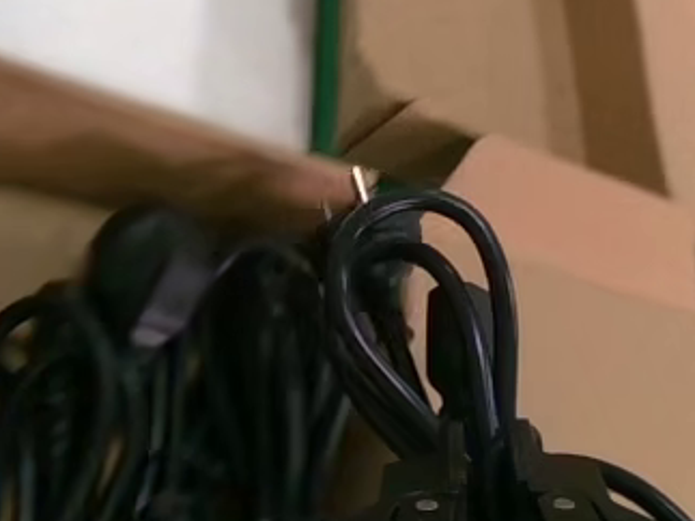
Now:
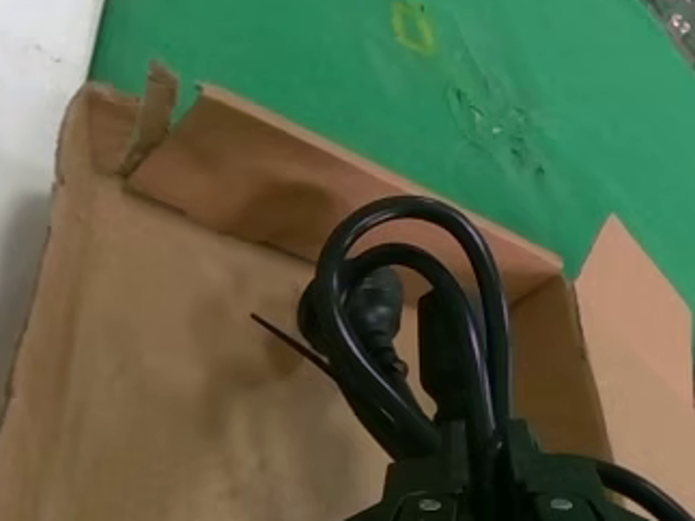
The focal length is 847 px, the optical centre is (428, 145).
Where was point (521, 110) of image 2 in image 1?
out of view
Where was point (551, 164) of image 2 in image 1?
out of view
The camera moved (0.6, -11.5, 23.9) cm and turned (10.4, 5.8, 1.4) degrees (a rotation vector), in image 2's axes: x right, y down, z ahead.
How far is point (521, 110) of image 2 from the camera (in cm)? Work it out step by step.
Match in image 1: out of view, so can't triangulate
Depth by eye ≈ 53.7 cm
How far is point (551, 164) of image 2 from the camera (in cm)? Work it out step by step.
Match in image 1: out of view, so can't triangulate
Depth by eye ≈ 52.5 cm
